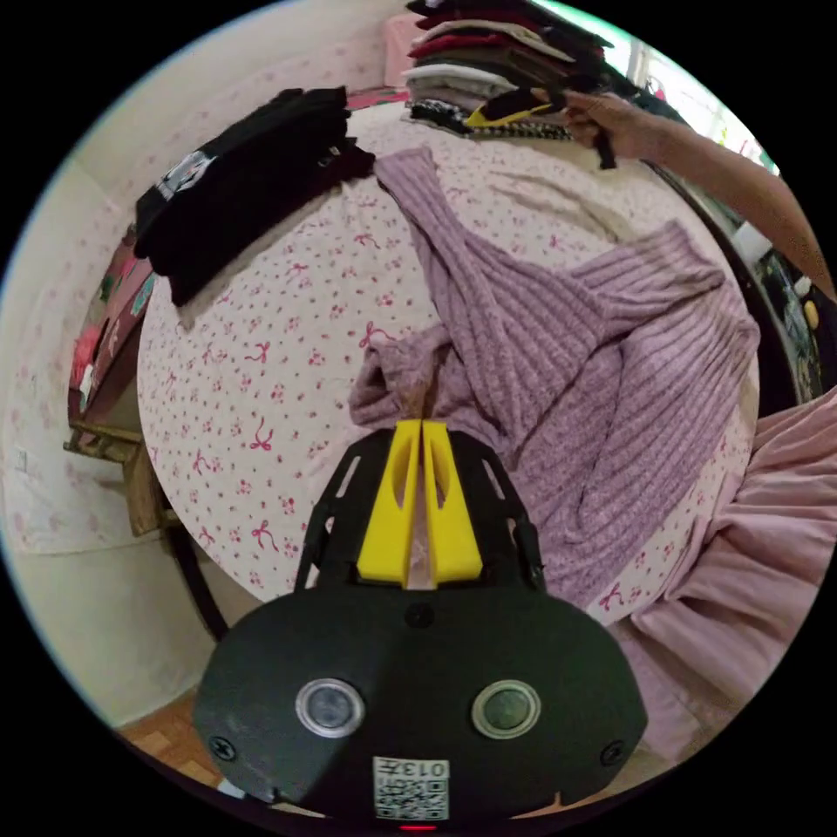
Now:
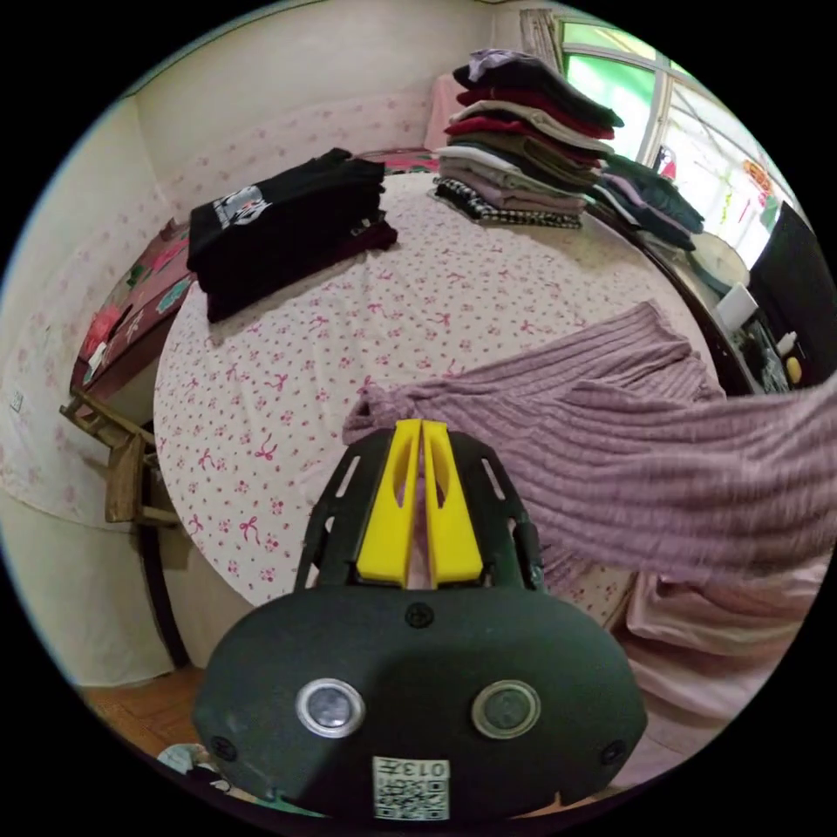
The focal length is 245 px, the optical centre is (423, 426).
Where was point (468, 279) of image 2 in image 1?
[473, 193]
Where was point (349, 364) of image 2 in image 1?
[342, 311]
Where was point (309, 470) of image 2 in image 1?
[316, 456]
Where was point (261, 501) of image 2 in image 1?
[269, 501]
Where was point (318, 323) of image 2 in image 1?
[296, 271]
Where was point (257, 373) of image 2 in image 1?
[235, 348]
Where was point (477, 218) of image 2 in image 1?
[466, 133]
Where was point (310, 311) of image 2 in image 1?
[285, 261]
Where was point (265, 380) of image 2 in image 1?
[245, 354]
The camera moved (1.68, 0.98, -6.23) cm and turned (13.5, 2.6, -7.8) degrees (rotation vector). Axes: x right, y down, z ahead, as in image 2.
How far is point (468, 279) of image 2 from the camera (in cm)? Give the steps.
Same point in image 1: (473, 193)
Lens distortion: too large to triangulate
Depth by eye ≈ 37.5 cm
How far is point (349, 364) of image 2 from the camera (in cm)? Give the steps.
Same point in image 1: (342, 311)
Lens distortion: too large to triangulate
Depth by eye ≈ 30.9 cm
